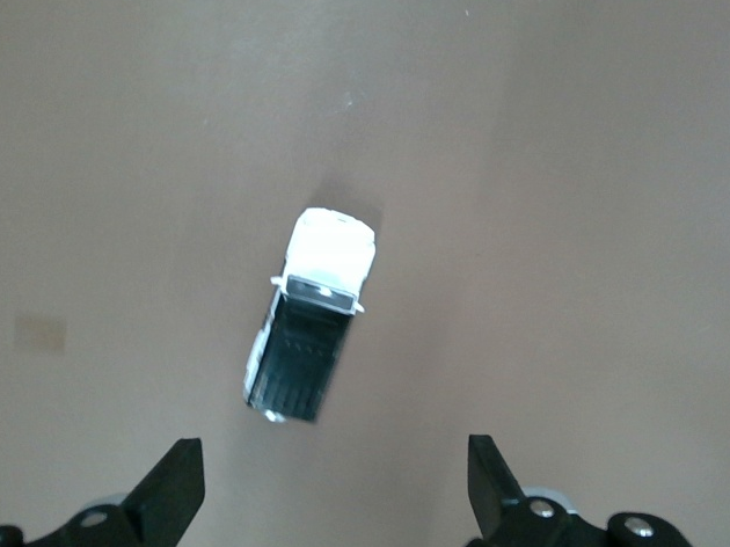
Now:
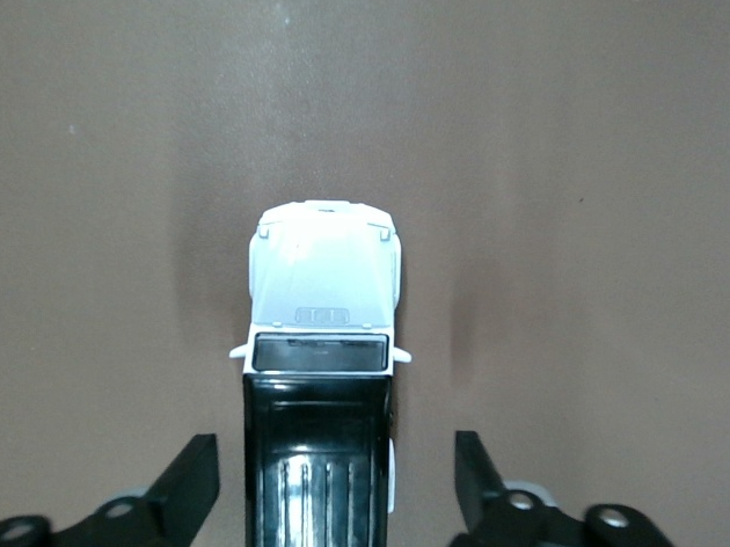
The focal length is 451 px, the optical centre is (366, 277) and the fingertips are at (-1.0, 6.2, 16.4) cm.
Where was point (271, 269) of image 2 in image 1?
[305, 243]
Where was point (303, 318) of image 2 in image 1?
[313, 274]
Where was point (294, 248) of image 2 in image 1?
[320, 235]
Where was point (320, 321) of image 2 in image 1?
[322, 278]
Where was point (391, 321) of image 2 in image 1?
[356, 291]
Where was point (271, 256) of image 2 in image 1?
[307, 236]
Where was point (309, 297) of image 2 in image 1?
[320, 264]
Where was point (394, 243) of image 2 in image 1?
[373, 248]
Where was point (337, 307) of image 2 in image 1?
[332, 274]
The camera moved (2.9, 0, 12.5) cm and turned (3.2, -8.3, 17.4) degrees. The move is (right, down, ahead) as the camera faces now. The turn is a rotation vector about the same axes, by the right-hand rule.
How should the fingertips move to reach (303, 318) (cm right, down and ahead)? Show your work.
Match in image 1: (313, 274)
Lens distortion: small
With the camera's turn undone = (313, 274) rotated by (-3.2, 8.3, -17.4) degrees = (383, 305)
Shift in x = 383 - 303 = 80 px
Pixels from centre = 383 - 366 = 17 px
Depth = (focal length · move right - pixels from centre · move ahead) / shift = (451 · 2.9 - 17 · 12.5) / 80 = (1307.9 - 212.5) / 80 = 1095.4 / 80 = 13.7 cm
Right of the camera = (x - centre x) · depth / focal length = (303 - 366) · 13.7 / 451 = -1.9 cm
Down from the camera = (y - centre y) · depth / focal length = (318 - 277) · 13.7 / 451 = 1.2 cm
Offset = (right, down, depth) - fingertips = (-1.9, 1.2, 13.7) - (-1.0, 6.2, 16.4) = (-0.9, -5.0, -2.7) cm
Between the fingers? no
